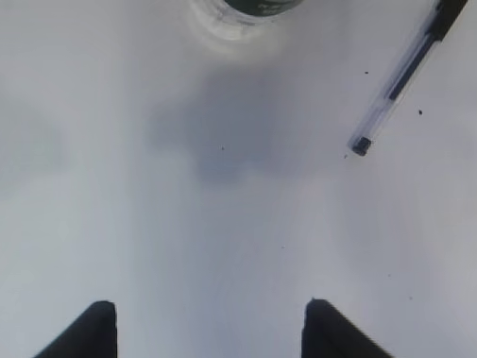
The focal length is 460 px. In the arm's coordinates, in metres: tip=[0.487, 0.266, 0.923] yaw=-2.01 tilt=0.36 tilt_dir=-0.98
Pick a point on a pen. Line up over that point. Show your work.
Pen: pixel (383, 108)
Where the gripper would land: (157, 250)
Offset right in the image ≈ 0.138 m
Offset up in the image ≈ 0.086 m
Image right, in the arm's axes = (cos(yaw), sin(yaw)) = (cos(-2.01), sin(-2.01)) = (-0.425, -0.905)
Image up, in the arm's axes = (-sin(yaw), cos(yaw)) = (0.905, -0.425)
Move = offset right × image right + offset up × image up = 0.138 × (-0.425, -0.905) + 0.086 × (0.905, -0.425) = (0.019, -0.161) m
Goal = tip + move = (0.487, 0.266) + (0.019, -0.161) = (0.506, 0.105) m
Length of the move = √(0.019² + (-0.161)²) = 0.162 m
Lined up before moving (within 0.02 m)? 0.162 ≥ 0.02, so no
